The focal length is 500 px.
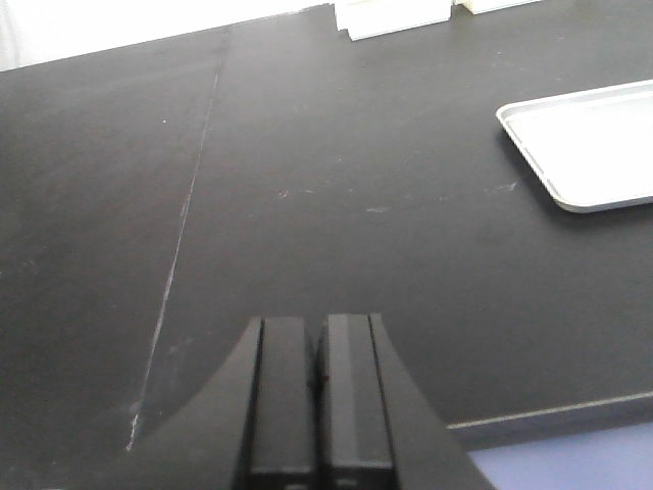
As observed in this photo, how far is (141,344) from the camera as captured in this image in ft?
0.98

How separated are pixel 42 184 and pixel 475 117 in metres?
0.42

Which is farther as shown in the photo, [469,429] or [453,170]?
[453,170]

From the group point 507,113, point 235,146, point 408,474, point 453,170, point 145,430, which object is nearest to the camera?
point 408,474

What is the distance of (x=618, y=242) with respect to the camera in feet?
0.97

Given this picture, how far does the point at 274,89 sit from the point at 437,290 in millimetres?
367

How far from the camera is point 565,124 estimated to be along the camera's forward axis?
40.0cm

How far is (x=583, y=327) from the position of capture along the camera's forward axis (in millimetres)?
255

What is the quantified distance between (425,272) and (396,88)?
275 mm

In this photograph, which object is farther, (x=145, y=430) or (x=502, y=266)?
(x=502, y=266)

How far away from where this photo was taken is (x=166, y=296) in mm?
331

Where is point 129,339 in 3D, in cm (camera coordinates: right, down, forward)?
(-11.6, 7.0, 30.6)

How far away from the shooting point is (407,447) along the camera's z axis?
2.84 inches

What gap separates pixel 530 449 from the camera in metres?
0.23

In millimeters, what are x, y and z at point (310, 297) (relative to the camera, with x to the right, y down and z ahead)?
(-5, 45, 306)

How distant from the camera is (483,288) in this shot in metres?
0.29

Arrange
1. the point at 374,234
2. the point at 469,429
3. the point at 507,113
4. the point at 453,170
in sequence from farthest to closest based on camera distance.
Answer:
the point at 507,113 → the point at 453,170 → the point at 374,234 → the point at 469,429

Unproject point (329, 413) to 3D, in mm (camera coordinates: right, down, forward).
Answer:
(2, 31, 82)

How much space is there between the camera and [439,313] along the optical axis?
0.913 feet

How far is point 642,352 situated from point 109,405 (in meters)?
0.27

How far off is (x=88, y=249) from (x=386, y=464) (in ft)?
1.22

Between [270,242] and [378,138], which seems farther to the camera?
[378,138]

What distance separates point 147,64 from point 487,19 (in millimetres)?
477
